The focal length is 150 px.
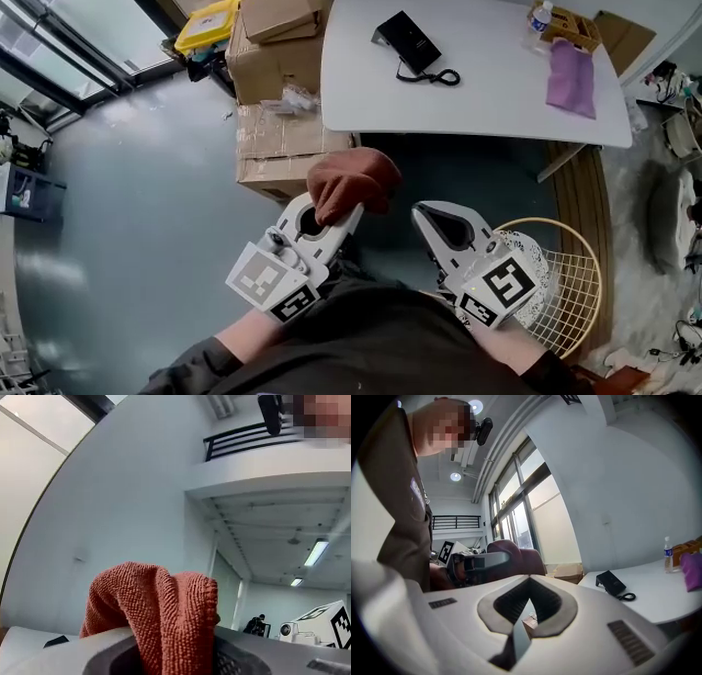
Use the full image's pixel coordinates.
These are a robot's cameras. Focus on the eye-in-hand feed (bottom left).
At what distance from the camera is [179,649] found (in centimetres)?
6.2

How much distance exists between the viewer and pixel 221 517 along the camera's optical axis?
7.849 ft

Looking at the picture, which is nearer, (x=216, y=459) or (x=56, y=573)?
(x=56, y=573)

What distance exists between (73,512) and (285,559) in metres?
4.054

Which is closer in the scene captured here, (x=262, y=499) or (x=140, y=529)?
(x=140, y=529)

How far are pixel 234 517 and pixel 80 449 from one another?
225.5 cm

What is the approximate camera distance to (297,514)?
175.6 cm

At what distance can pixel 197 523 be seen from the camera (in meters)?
2.015

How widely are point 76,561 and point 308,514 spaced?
263.6 cm

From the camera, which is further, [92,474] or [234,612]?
[234,612]

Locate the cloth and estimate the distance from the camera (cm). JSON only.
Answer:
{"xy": [157, 627], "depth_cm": 7.0}

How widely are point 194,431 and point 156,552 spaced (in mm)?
1914

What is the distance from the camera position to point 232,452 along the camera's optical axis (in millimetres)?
1855

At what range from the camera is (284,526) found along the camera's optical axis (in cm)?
209.8

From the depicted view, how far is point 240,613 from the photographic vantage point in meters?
4.672

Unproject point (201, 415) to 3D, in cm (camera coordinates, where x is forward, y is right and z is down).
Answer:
(225.1, 46.2, -211.5)

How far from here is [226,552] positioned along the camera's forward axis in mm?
3218

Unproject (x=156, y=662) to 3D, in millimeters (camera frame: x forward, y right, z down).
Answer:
(63, -10, 69)
